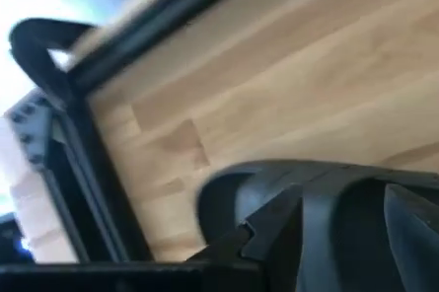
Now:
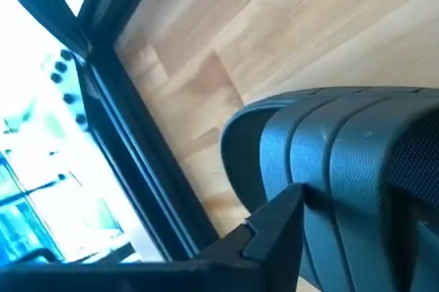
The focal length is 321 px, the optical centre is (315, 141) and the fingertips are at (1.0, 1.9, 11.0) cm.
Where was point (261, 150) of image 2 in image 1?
[238, 204]
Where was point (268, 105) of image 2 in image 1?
[245, 170]
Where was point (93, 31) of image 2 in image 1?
[77, 85]
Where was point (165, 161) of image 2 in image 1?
[118, 204]
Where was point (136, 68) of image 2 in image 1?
[108, 121]
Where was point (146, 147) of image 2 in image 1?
[102, 190]
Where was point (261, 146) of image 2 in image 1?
[238, 201]
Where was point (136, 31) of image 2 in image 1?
[116, 91]
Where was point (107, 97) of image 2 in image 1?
[73, 142]
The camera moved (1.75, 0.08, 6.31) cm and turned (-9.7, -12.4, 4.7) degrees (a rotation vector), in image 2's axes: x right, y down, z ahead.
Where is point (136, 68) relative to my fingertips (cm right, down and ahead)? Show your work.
In image 1: (108, 121)
Lens distortion: small
Without the rotation = (108, 121) rotated by (9.7, 12.4, -4.7) degrees = (190, 83)
Disparity in x = 190 − 136 = 54 px
Pixels from centre = 190 − 315 = -125 px
Depth = (focal length × move right − pixels from centre × move ahead) / disparity = (321 × 1.75 − (-125) × 6.31) / 54 = (561.75 − (-788.75)) / 54 = 1350.5 / 54 = 25.0 cm
Right of the camera ≈ -14.1 cm
Down from the camera ≈ -5.8 cm
From the fingertips = (right, down, depth) − fingertips = (-14.1, -5.8, 25.0) − (1.0, 1.9, 11.0) = (-15.1, -7.7, 14.0) cm
Between the fingers? no
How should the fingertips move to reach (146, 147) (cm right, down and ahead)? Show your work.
In image 1: (102, 190)
Lens distortion: small
Without the rotation = (102, 190) rotated by (9.7, 12.4, -4.7) degrees = (195, 145)
Disparity in x = 195 − 146 = 49 px
Pixels from centre = 195 − 315 = -120 px
Depth = (focal length × move right − pixels from centre × move ahead) / disparity = (321 × 1.75 − (-120) × 6.31) / 49 = (561.75 − (-757.2)) / 49 = 1318.95 / 49 = 26.9 cm
Right of the camera = (x − centre x) × depth / focal length = (146 − 315) × 26.9 / 321 = -14.2 cm
Down from the camera = (y − centre y) × depth / focal length = (147 − 141) × 26.9 / 321 = 0.5 cm
From the fingertips = (right, down, depth) − fingertips = (-14.2, 0.5, 26.9) − (1.0, 1.9, 11.0) = (-15.2, -1.4, 15.9) cm
Between the fingers? no
